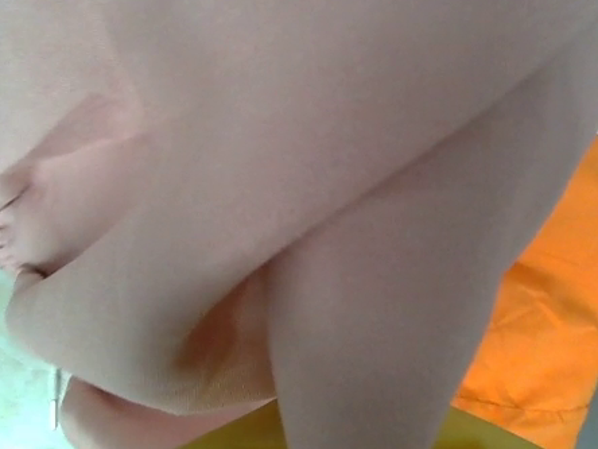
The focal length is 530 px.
Q: From the camera, how far is point 162,398?
(A) 9.7 cm
(B) 20.0 cm
A: (A)
Q: How far away from the viewer does point 356,425 sit?
(A) 3.4 cm
(B) 12.9 cm
(C) 25.1 cm
(D) 6.6 cm
A: (D)
Q: Camera-to-point 575,293 range?
(A) 35.3 cm
(B) 17.6 cm
A: (A)
Q: Which is the more distant of point 476,398 and point 187,448?
(A) point 187,448
(B) point 476,398
A: (B)
Q: Okay, point 558,397 versus point 393,405: which one's closer to the camera?
(A) point 558,397
(B) point 393,405
A: (B)
